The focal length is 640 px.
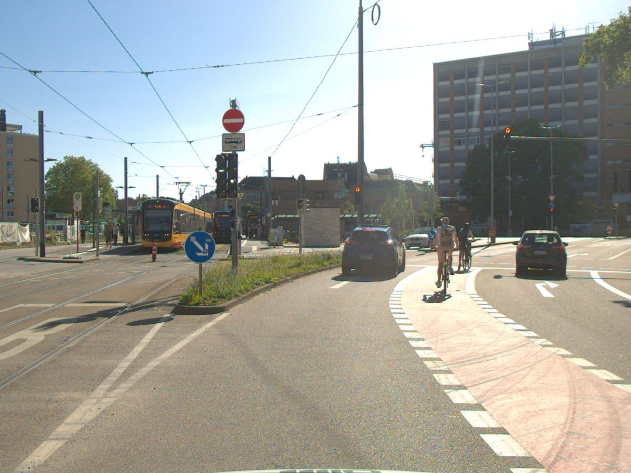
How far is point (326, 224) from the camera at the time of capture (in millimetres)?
48322

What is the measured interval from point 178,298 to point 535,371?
27.7 ft

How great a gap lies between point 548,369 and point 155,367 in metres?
4.46

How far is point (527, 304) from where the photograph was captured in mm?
13595

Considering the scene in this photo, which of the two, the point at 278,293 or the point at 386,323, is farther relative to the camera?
the point at 278,293

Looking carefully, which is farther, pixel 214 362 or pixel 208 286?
pixel 208 286

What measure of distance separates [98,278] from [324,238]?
29.7 m

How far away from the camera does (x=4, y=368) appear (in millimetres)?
7024

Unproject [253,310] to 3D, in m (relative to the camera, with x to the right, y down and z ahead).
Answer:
(-1.15, 1.31, 11.81)

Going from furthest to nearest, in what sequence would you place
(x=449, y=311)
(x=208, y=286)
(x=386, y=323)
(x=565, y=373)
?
1. (x=208, y=286)
2. (x=449, y=311)
3. (x=386, y=323)
4. (x=565, y=373)

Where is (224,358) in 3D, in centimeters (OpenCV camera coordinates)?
(-112, 142, 778)

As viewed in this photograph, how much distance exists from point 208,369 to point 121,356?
1.25 meters

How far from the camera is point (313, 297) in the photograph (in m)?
14.2

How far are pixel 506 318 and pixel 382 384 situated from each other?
18.0 feet

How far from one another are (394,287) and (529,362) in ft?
30.3

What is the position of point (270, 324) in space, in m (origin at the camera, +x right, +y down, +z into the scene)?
(-0.73, 1.36, 10.31)

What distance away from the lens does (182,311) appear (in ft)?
38.0

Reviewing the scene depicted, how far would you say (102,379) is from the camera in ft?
21.5

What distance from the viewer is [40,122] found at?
32405mm

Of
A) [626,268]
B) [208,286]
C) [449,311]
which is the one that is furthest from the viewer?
[626,268]

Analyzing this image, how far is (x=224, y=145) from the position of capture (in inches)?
645

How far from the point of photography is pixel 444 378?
22.5 ft

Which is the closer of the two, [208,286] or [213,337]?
[213,337]
